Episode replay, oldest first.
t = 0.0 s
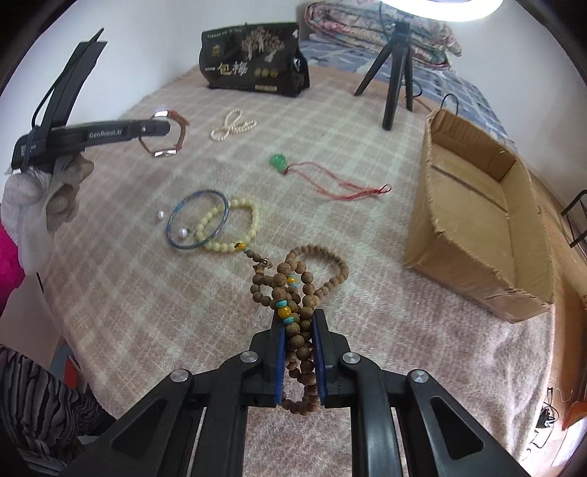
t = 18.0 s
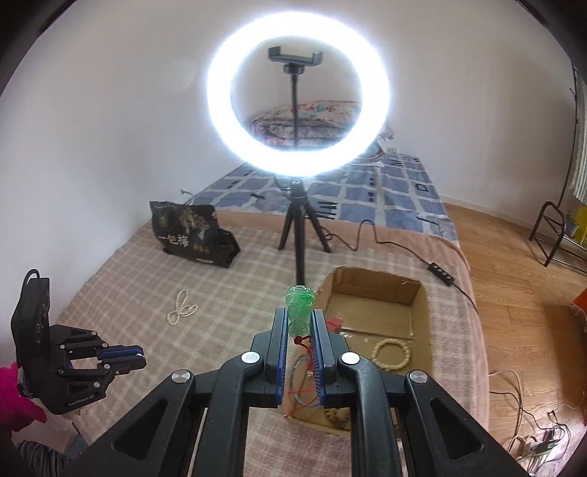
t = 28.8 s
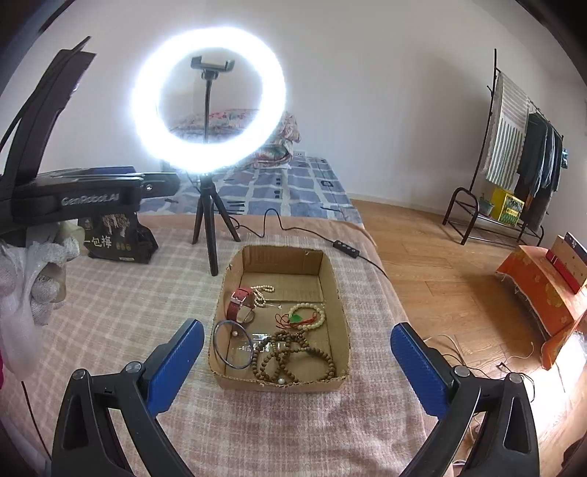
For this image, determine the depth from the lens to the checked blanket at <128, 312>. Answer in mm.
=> About 327 millimetres.
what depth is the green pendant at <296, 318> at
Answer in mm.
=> About 362 millimetres.
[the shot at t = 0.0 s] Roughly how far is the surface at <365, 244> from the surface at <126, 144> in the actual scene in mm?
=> About 426 millimetres.
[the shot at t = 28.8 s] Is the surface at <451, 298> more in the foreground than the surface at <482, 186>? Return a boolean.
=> True
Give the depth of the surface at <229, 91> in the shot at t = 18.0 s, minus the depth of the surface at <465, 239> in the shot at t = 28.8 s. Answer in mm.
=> -1104 millimetres.
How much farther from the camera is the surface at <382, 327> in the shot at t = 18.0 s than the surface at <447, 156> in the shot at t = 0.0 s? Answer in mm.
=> 85 millimetres.
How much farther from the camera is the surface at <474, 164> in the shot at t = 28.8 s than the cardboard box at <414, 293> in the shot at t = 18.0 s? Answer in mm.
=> 1135 millimetres.
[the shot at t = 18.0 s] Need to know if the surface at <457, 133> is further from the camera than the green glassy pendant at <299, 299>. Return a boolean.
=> True
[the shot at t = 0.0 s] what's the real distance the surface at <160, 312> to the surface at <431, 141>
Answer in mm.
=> About 416 millimetres.
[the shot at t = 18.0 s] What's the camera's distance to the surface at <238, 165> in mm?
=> About 1160 millimetres.
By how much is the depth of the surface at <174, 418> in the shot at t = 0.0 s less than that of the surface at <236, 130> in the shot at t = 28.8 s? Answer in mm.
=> 954 millimetres.
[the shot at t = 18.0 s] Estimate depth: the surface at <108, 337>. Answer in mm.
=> About 334 millimetres.
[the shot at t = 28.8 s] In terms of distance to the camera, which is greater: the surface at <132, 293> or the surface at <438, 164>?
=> The surface at <438, 164>.
